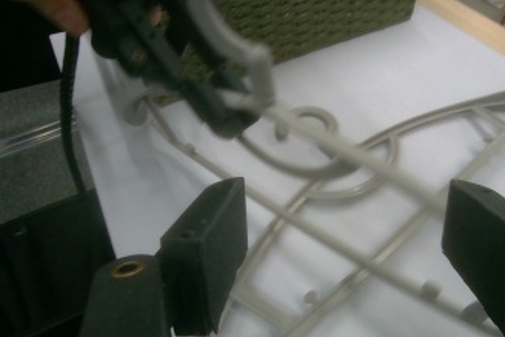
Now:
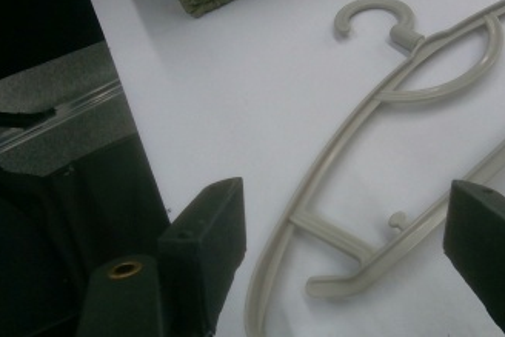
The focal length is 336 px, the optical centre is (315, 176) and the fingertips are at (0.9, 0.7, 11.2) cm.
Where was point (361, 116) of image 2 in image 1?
[291, 208]
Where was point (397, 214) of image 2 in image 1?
[311, 293]
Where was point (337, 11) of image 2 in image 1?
[280, 115]
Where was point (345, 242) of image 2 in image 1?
[270, 313]
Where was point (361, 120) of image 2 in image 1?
[291, 212]
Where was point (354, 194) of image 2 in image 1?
[282, 273]
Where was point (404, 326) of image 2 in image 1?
out of view
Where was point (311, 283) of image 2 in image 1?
out of view
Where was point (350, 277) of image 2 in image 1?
out of view
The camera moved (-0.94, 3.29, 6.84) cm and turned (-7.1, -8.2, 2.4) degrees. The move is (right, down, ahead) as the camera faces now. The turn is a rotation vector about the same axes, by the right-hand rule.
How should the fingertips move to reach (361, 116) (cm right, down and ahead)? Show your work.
In image 1: (291, 208)
Lens distortion: small
With the camera's turn undone = (291, 208) rotated by (7.1, 8.2, -2.4) degrees = (340, 166)
Shift in y = 166 - 116 = 50 px
Pixels from centre = 166 - 176 = -10 px
Depth = (focal length * move down - pixels from centre * move ahead) / shift = (336 * 3.29 - (-10) * 6.84) / 50 = (1105.44 - (-68.4)) / 50 = 1173.84 / 50 = 23.5 cm
Right of the camera = (x - centre x) * depth / focal length = (361 - 315) * 23.5 / 336 = 3.2 cm
Down from the camera = (y - centre y) * depth / focal length = (116 - 176) * 23.5 / 336 = -4.2 cm
From the fingertips = (right, down, depth) - fingertips = (3.2, -4.2, 23.5) - (0.9, 0.7, 11.2) = (2.3, -4.9, 12.3) cm
Between the fingers? no
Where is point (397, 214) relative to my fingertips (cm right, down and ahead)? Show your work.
In image 1: (311, 293)
Lens distortion: small
With the camera's turn undone = (311, 293) rotated by (7.1, 8.2, -2.4) degrees = (363, 248)
Shift in x = 363 - 397 = -34 px
Pixels from centre = 363 - 315 = 48 px
Depth = (focal length * move right - pixels from centre * move ahead) / shift = (336 * (-0.94) - 48 * 6.84) / (-34) = (-315.84 - 328.32) / (-34) = -644.16 / (-34) = 18.9 cm
Right of the camera = (x - centre x) * depth / focal length = (397 - 315) * 18.9 / 336 = 4.6 cm
Down from the camera = (y - centre y) * depth / focal length = (214 - 176) * 18.9 / 336 = 2.1 cm
From the fingertips = (right, down, depth) - fingertips = (4.6, 2.1, 18.9) - (0.9, 0.7, 11.2) = (3.7, 1.4, 7.7) cm
Between the fingers? no
